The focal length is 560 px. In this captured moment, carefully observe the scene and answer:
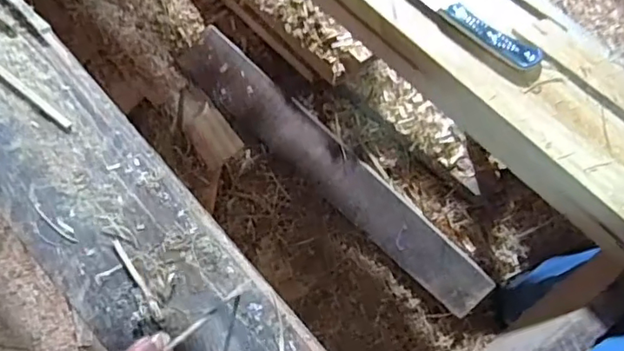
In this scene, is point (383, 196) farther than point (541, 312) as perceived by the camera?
Yes

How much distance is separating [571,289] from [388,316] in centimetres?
35.4

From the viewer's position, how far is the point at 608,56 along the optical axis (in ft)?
1.626

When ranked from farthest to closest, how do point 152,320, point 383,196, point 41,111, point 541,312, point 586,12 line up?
point 586,12
point 383,196
point 541,312
point 41,111
point 152,320

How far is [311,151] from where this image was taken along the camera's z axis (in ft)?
2.934

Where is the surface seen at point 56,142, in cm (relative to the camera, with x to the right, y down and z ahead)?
(-23.7, -3.0, 51.8)

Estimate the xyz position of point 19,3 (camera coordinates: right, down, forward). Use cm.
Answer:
(-28.6, -16.9, 54.6)

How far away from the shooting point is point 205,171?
940mm

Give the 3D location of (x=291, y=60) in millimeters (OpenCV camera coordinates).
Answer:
(-31, -177, 857)

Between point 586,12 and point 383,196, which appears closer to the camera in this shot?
point 383,196

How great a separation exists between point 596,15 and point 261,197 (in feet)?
2.418

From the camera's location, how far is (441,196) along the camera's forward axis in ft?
2.918

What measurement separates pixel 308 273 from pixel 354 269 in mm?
76

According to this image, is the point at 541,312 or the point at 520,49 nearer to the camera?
the point at 520,49

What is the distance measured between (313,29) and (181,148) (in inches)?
12.21

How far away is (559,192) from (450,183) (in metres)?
0.354

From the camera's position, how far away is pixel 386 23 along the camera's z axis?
52.6 centimetres

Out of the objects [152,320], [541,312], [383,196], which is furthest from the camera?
[383,196]

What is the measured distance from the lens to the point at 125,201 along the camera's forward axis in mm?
504

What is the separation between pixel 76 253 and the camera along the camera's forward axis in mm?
495

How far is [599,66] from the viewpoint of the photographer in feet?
1.618

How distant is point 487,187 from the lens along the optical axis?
35.38 inches

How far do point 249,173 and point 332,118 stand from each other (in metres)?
0.165
